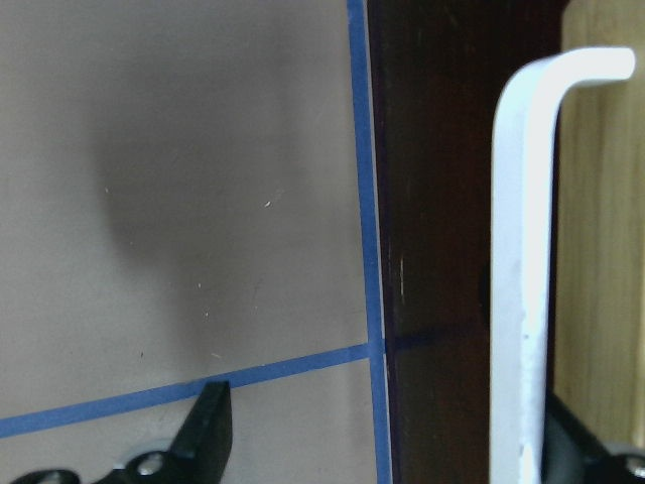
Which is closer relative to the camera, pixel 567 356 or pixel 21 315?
pixel 567 356

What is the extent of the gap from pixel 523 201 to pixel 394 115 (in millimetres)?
149

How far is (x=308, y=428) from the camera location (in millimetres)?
282

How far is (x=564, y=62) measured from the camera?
11.9cm

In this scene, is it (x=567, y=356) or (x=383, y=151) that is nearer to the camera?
(x=567, y=356)

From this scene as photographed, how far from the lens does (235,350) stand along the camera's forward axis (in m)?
0.260

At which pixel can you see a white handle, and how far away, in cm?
(523, 283), 12.4 cm

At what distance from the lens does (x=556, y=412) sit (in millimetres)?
126

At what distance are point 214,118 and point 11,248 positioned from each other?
114 mm

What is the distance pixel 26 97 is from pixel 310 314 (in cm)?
17.8

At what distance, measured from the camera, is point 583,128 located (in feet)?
0.442

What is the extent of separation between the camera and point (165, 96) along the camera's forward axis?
232 millimetres

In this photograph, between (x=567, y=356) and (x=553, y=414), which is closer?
(x=553, y=414)

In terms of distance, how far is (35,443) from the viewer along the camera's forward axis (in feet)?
0.762

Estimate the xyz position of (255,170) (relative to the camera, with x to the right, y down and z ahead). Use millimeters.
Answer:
(-38, -39, 251)

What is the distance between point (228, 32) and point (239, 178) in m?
0.074

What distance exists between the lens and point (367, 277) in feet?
0.923

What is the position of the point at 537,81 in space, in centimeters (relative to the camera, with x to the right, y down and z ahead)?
(5.4, -4.2, 11.9)
